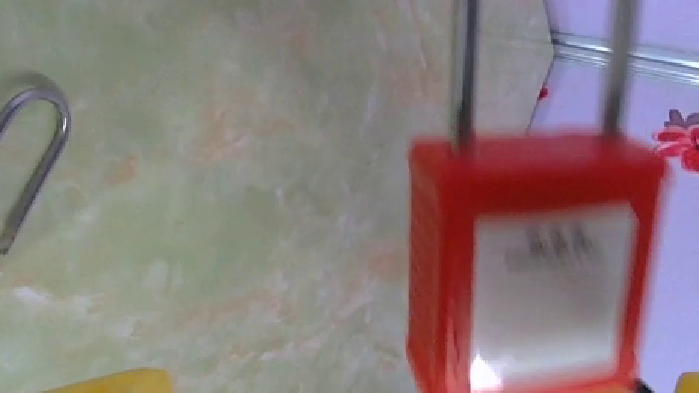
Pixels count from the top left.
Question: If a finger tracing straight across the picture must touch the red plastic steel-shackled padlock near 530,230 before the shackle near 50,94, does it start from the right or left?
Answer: Right.

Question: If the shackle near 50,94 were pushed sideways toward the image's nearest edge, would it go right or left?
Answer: Left.

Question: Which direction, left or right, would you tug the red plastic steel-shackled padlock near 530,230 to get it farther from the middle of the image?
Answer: Right.

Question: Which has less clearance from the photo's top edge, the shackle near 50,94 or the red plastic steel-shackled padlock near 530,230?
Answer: The shackle.

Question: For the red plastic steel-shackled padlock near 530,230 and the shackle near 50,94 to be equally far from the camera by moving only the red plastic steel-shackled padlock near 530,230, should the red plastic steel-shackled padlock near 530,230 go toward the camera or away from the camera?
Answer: Away from the camera.

